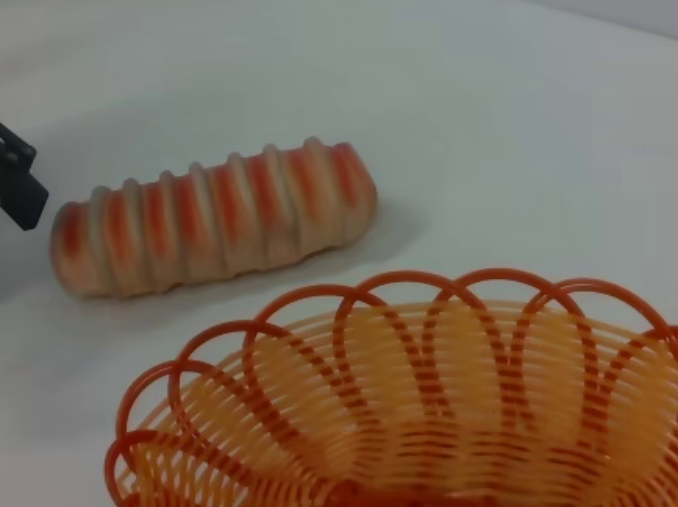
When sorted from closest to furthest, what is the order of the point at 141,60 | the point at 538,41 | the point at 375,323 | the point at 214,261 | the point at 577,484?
the point at 577,484
the point at 375,323
the point at 214,261
the point at 538,41
the point at 141,60

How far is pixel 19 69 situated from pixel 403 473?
520mm

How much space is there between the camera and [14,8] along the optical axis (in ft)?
2.771

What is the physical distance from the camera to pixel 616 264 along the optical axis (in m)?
0.400

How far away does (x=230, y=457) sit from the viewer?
31.3 centimetres

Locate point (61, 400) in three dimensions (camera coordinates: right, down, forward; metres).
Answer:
(-0.111, 0.059, 0.378)

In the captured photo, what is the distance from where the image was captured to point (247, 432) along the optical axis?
0.320 m

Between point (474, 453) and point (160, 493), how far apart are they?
0.103 metres

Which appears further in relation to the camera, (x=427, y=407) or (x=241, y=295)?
(x=241, y=295)

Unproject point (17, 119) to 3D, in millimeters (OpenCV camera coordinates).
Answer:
(-215, -90, 626)

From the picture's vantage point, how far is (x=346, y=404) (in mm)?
332

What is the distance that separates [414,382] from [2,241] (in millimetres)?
260

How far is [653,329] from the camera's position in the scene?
355 mm

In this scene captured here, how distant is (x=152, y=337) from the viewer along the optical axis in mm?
403

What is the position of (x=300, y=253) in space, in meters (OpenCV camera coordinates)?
(-0.017, 0.000, 0.420)

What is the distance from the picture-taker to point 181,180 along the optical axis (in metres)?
0.420

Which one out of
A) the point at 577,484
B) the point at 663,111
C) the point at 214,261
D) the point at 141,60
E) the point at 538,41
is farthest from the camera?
the point at 141,60

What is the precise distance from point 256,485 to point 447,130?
0.270 metres

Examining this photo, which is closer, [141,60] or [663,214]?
[663,214]

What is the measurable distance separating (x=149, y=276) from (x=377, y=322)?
0.116m

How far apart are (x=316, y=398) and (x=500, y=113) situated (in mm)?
257

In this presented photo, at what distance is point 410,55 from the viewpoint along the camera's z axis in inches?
24.34

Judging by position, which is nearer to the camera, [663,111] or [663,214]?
[663,214]
